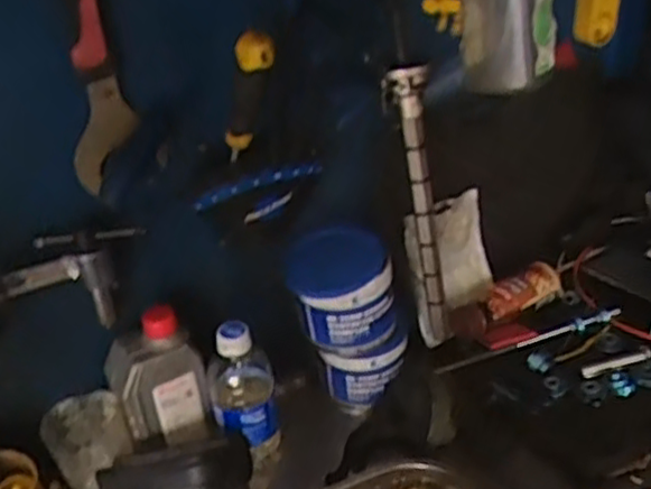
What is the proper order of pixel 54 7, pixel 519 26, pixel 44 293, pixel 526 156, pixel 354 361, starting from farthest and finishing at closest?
pixel 526 156 → pixel 354 361 → pixel 44 293 → pixel 54 7 → pixel 519 26

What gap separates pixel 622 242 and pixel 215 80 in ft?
1.793

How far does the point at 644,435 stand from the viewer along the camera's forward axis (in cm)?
72.5

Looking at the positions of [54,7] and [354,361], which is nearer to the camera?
[54,7]

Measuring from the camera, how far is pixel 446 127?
0.852 metres

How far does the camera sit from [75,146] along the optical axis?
66.9 centimetres

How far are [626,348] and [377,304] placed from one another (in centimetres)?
27.7

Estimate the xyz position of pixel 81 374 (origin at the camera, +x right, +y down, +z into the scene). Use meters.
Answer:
(-0.222, 0.121, 0.748)

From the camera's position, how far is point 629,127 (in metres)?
0.889

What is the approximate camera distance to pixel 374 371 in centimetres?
81.8

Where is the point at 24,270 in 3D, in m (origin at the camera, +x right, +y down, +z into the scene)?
(-0.243, 0.023, 0.676)

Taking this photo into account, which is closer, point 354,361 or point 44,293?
point 44,293

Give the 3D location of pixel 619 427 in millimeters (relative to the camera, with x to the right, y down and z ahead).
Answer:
(292, 182, 728)

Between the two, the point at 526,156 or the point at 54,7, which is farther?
the point at 526,156

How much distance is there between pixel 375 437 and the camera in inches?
31.12

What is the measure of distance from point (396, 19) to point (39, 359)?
443mm

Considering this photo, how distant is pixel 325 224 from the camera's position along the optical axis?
0.816m

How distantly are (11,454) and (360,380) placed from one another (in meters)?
0.333

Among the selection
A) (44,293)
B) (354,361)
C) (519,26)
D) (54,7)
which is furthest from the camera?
(354,361)

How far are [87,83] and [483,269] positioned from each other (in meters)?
0.468

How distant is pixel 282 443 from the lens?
821mm

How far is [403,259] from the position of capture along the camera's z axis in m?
0.824

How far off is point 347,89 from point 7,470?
0.455 m
